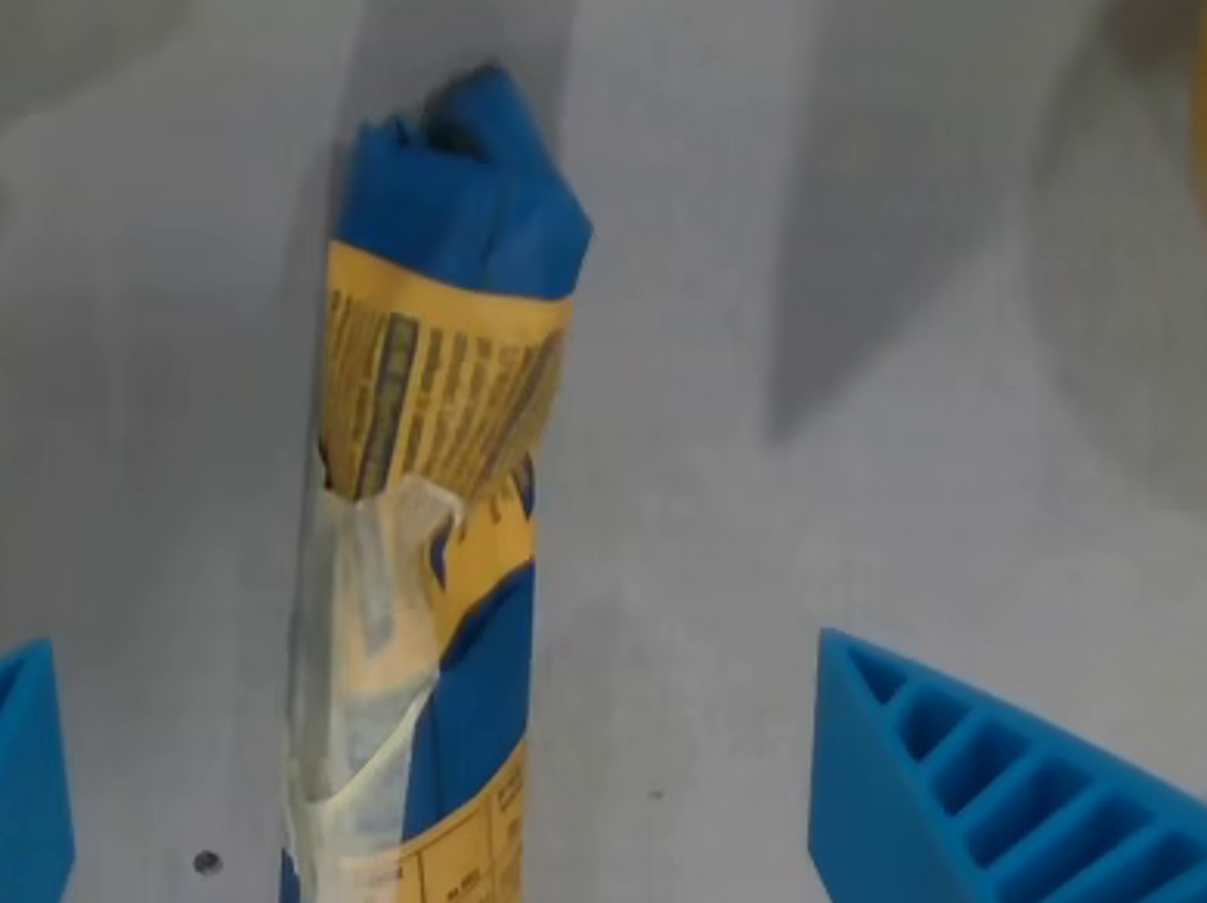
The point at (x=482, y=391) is 4 cm above the work surface.
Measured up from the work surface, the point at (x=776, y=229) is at 0 cm.
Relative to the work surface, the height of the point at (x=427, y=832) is 3 cm.
